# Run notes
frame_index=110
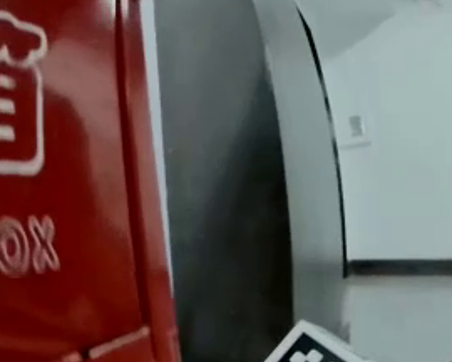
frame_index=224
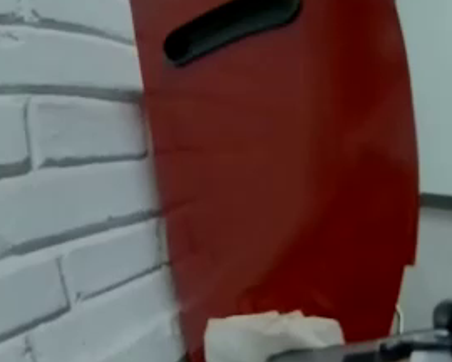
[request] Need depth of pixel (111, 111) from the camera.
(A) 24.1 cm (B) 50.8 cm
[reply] (A) 24.1 cm
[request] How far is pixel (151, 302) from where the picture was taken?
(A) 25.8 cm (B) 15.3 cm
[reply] (A) 25.8 cm
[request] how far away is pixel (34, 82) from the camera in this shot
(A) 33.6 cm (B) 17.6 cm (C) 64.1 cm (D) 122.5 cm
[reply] (B) 17.6 cm
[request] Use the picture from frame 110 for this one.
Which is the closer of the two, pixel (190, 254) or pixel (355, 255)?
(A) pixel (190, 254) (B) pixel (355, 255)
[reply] (A) pixel (190, 254)
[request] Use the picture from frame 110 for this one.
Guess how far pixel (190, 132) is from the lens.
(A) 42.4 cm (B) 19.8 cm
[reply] (A) 42.4 cm
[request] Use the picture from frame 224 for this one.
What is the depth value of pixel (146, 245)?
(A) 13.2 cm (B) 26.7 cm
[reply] (B) 26.7 cm
